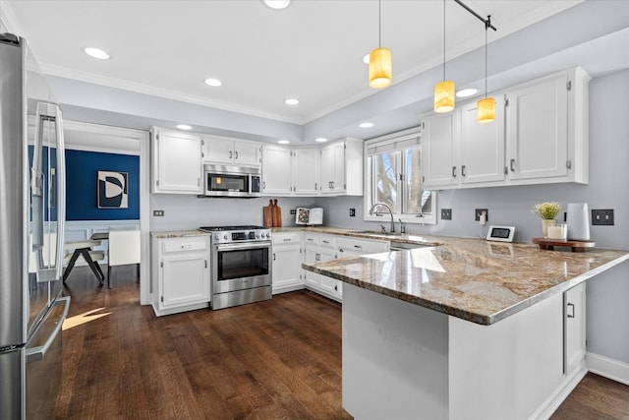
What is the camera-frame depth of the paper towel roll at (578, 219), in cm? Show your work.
Edges: (577, 203), (578, 240)
True size across the line of sight: about 26.2 cm
Size in the image = sqrt((578 - 577)^2 + (240 - 203)^2) = 37 px
Focal length: about 310 px
Depth = focal length * true size / size in the image = 310 * 26.2 / 37 = 219.5 cm
